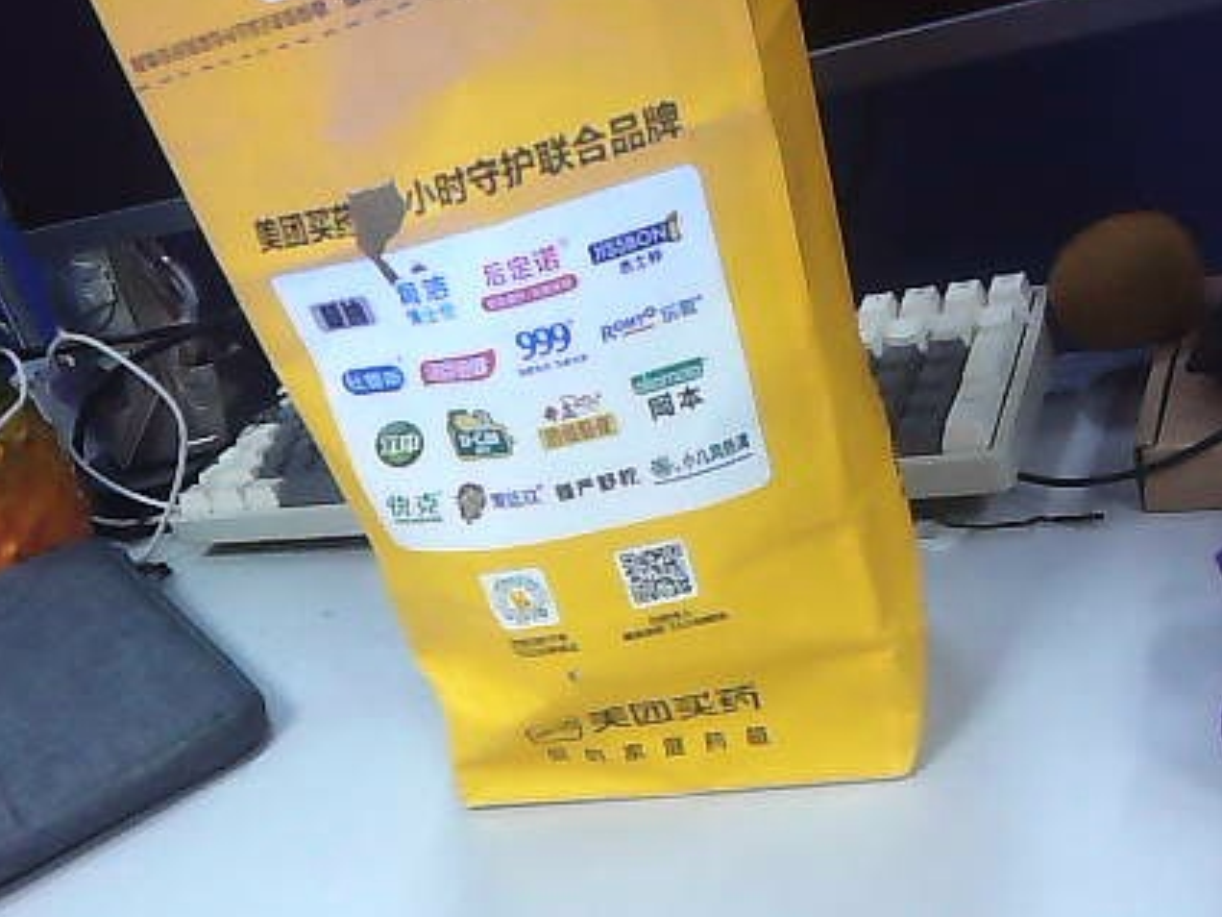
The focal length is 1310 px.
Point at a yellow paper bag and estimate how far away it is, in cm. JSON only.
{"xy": [508, 180], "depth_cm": 30.6}
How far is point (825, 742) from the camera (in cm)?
39.8
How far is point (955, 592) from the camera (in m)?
0.483
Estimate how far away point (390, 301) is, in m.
0.331
